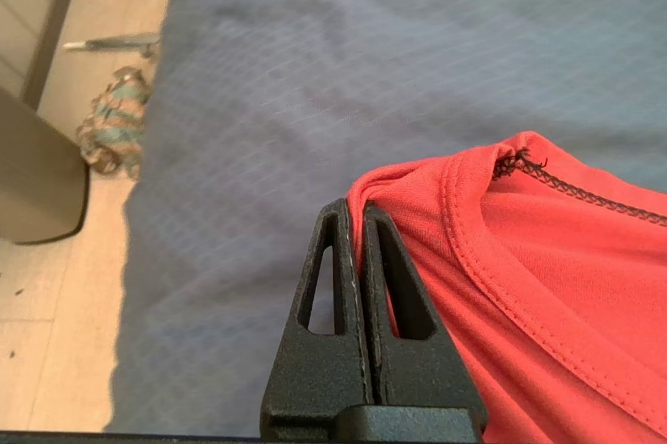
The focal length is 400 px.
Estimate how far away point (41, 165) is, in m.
0.775
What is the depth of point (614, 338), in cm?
11.9
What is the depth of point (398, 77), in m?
0.163
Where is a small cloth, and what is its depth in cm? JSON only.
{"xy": [111, 127], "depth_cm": 85.4}
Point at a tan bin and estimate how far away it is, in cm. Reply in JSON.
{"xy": [4, 175], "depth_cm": 69.1}
